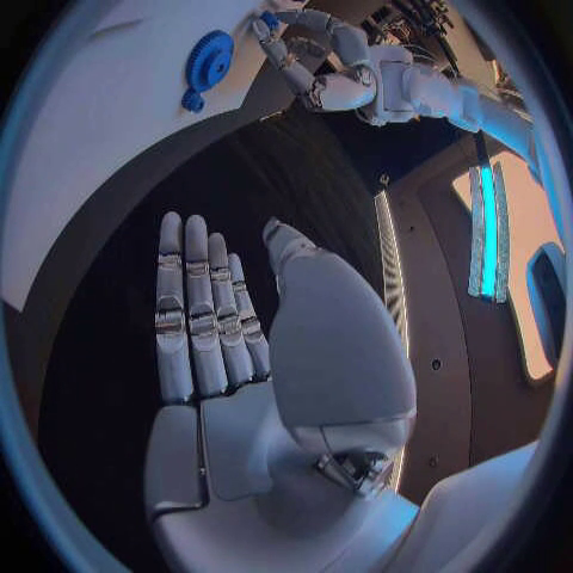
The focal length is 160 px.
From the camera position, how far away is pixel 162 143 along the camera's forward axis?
0.133m

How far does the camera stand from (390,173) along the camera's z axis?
217.5 cm

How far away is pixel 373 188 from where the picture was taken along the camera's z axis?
2.495 meters

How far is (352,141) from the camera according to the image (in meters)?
2.064

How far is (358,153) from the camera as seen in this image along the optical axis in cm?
215.9

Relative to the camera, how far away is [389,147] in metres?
1.894
